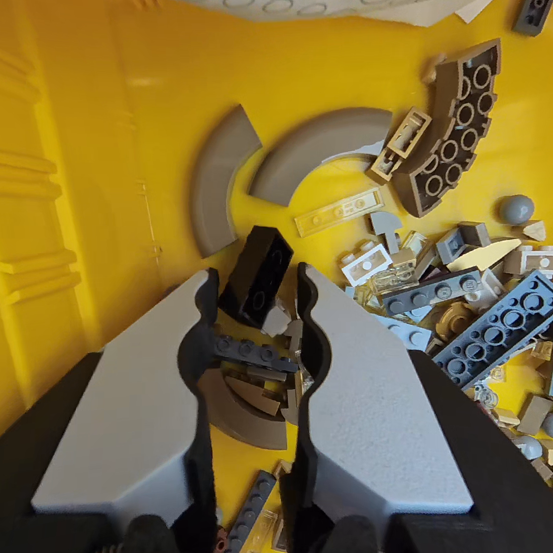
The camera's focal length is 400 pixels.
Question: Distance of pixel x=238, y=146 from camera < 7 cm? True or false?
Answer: False

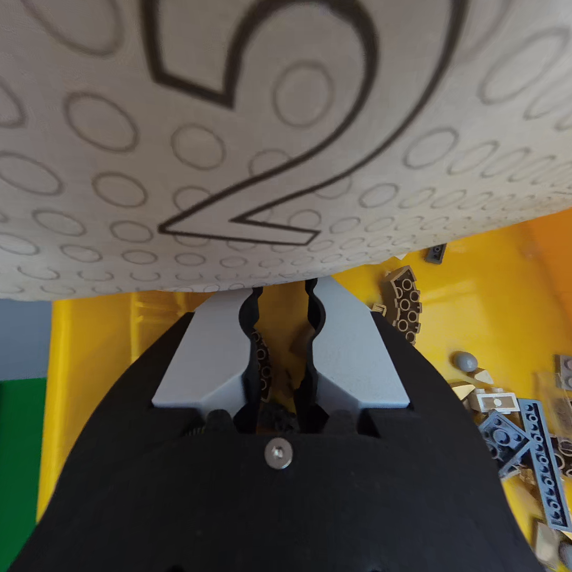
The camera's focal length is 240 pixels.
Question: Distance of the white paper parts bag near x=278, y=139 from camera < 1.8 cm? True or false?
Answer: False

